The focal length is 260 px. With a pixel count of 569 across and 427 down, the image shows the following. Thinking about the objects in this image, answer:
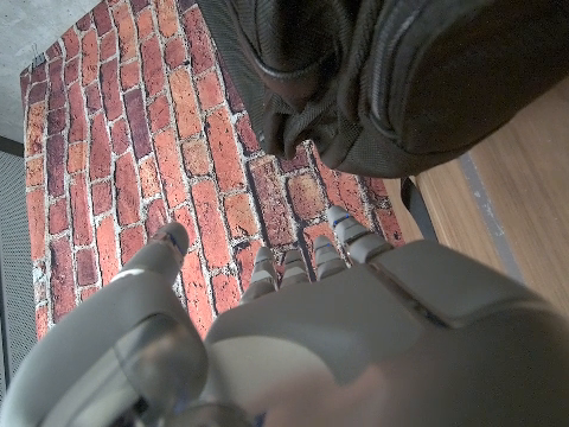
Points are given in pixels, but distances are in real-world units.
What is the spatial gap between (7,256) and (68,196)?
2.815 ft

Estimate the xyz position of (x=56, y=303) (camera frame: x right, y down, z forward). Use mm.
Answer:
(-548, 197, 564)

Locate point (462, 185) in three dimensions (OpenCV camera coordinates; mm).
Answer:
(161, -23, 265)

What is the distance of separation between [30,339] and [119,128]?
1076 millimetres

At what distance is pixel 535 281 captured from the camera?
0.701 ft

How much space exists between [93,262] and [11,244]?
97.1cm

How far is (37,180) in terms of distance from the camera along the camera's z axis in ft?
2.15

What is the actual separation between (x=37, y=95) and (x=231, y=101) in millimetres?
686

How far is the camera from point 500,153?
208mm

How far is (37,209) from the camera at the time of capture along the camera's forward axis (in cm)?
63.3

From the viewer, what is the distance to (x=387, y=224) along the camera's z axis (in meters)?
0.50

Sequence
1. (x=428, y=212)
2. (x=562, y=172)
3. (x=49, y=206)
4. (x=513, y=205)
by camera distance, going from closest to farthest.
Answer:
(x=562, y=172) → (x=513, y=205) → (x=428, y=212) → (x=49, y=206)

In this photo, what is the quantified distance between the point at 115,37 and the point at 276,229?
0.74 metres

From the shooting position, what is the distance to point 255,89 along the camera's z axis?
0.24 m

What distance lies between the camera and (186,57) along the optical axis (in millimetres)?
663

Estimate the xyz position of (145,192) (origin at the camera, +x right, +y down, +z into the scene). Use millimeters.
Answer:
(-341, -46, 605)

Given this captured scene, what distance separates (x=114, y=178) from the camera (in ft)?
2.06

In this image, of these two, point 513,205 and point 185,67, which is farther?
point 185,67

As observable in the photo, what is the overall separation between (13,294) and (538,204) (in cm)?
165.5

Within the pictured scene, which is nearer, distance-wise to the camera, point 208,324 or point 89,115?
point 208,324

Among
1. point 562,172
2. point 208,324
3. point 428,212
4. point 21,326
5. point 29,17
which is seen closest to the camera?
point 562,172

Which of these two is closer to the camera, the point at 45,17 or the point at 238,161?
the point at 238,161

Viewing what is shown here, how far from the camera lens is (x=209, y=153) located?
0.58 metres
